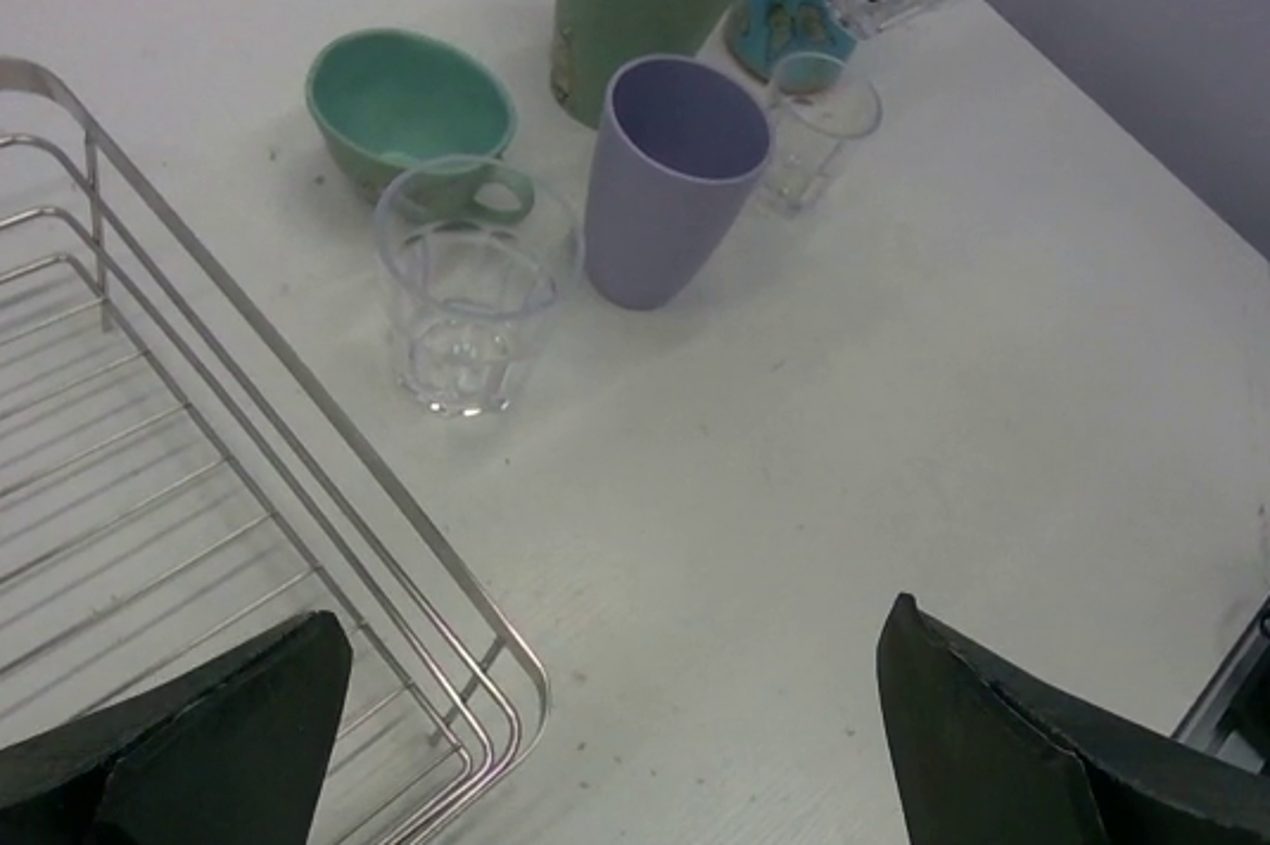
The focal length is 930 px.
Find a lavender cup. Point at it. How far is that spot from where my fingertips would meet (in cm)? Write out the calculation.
Where the fingertips would meet: pixel (602, 675), depth ~ 14.8 cm
Lavender cup: pixel (682, 145), depth ~ 45.0 cm
Forward = object depth - fingertip depth = 45.0 - 14.8 = 30.2 cm
Right of the fingertips ~ 2.2 cm
Down from the fingertips ~ -20.8 cm
Straight-line distance = sqrt(forward**2 + right**2 + down**2) = sqrt(30.2**2 + 2.2**2 + (-20.8)**2) = 36.7 cm
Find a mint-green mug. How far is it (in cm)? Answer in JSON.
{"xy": [630, 3], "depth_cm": 44.5}
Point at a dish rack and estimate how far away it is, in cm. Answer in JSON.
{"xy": [124, 485], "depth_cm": 37.8}
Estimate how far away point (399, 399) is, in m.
0.427
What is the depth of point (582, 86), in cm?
50.5
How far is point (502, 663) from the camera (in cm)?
38.8
